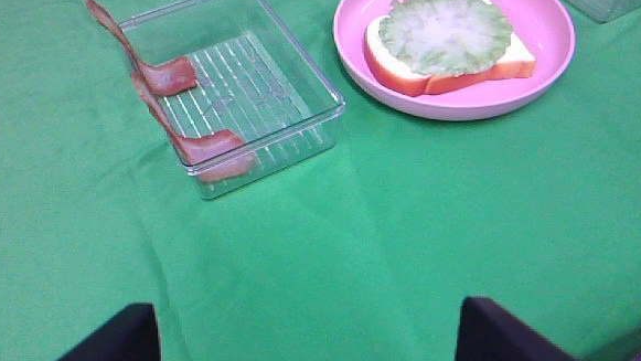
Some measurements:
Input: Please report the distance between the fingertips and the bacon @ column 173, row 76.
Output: 427 millimetres
